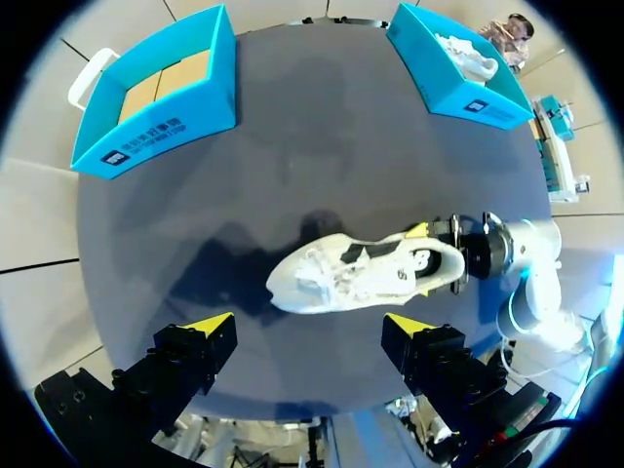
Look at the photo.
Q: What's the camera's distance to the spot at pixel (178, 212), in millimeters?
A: about 324 mm
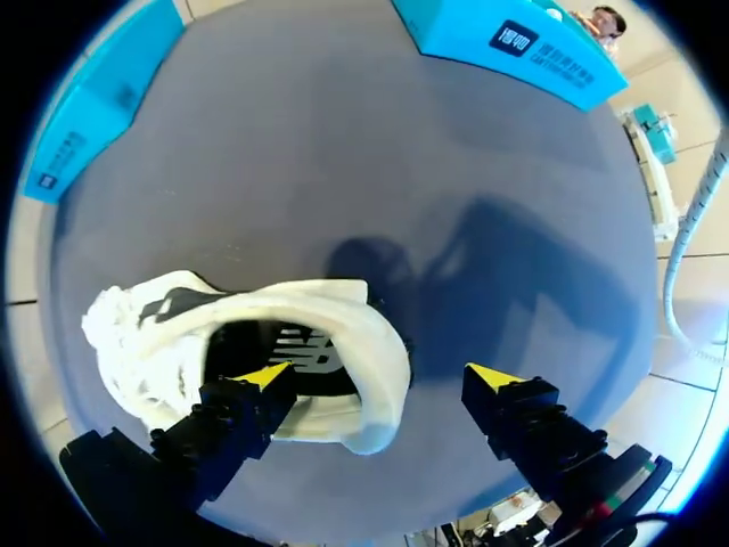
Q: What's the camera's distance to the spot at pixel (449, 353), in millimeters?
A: about 199 mm
